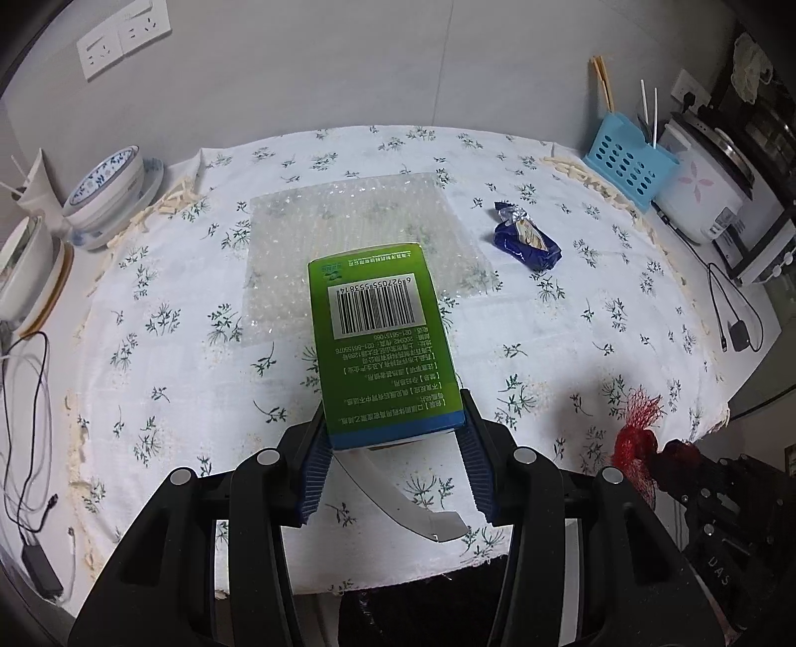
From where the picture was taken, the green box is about four inches away.
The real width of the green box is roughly two inches.
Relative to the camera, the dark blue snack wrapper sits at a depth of twelve inches.
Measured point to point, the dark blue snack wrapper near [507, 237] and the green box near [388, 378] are ten inches apart.
